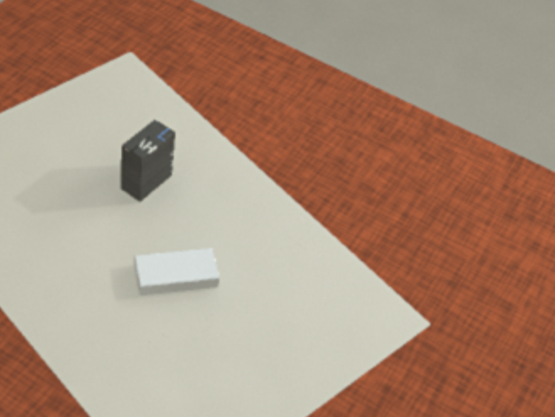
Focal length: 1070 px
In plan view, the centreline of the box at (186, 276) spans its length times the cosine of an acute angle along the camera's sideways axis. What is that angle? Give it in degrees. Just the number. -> 13
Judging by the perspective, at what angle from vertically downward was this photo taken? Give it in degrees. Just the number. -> 41
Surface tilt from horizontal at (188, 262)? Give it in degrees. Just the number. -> 0
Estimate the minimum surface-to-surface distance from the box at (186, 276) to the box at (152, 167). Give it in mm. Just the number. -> 65
